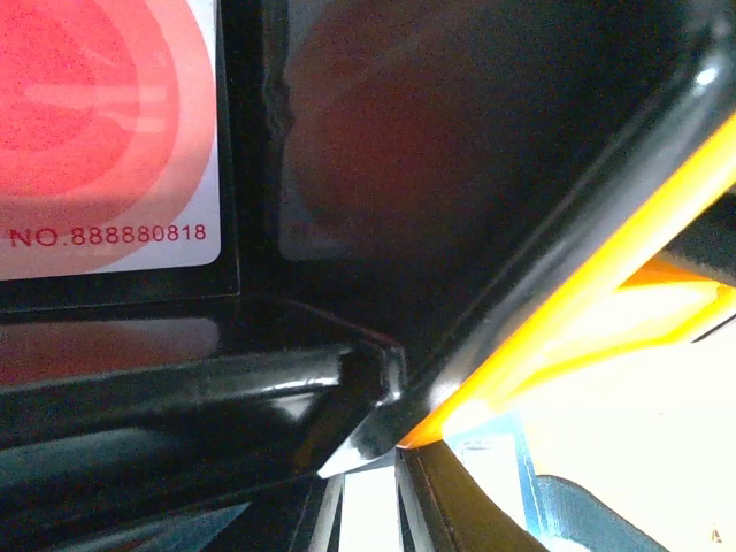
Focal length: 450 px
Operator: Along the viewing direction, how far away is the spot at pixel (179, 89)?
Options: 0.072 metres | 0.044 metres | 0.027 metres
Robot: 0.072 metres
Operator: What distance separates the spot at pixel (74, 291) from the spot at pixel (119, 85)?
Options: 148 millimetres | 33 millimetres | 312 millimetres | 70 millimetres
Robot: 33 millimetres
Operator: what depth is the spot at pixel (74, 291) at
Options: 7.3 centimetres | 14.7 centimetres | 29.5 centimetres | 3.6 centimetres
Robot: 7.3 centimetres
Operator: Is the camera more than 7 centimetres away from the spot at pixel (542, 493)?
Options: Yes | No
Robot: Yes
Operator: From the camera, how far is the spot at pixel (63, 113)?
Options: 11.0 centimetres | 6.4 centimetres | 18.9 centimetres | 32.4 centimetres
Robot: 6.4 centimetres
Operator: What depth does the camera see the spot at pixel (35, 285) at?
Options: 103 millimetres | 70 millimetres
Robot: 70 millimetres
